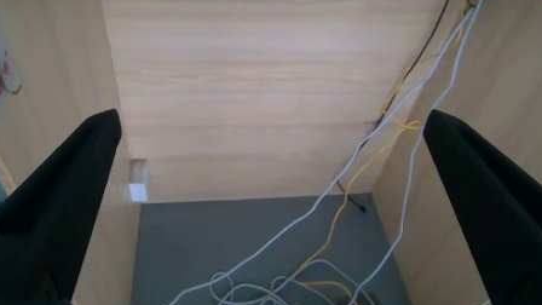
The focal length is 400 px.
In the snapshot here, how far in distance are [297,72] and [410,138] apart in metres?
0.364

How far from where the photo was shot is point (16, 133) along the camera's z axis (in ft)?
1.239

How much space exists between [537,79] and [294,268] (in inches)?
27.76

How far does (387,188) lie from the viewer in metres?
1.182

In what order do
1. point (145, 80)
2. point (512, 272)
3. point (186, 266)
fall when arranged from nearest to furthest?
point (512, 272)
point (145, 80)
point (186, 266)

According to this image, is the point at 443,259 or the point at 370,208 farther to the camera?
the point at 370,208

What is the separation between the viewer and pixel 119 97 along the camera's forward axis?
0.847 metres

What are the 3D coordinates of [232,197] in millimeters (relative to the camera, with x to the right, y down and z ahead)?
(-114, 137, 1201)

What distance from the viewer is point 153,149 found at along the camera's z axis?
0.995m

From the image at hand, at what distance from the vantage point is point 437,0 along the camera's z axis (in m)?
0.833

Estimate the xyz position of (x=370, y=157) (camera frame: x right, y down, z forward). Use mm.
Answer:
(277, 18, 1163)

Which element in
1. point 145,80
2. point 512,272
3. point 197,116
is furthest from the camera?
point 197,116

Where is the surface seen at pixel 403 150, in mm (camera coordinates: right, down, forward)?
(345, -3, 1093)

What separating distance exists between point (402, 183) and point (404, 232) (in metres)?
0.133

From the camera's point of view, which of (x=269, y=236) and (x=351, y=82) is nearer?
(x=351, y=82)

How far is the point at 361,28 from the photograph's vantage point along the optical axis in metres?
0.851

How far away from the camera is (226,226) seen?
115.0 cm

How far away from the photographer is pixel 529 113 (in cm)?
72.9

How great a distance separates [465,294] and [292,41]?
2.144 ft

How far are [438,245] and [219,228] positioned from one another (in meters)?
0.559

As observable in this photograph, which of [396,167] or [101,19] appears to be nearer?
[101,19]

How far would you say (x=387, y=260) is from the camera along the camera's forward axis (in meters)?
1.165

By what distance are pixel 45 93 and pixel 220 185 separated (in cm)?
72.7
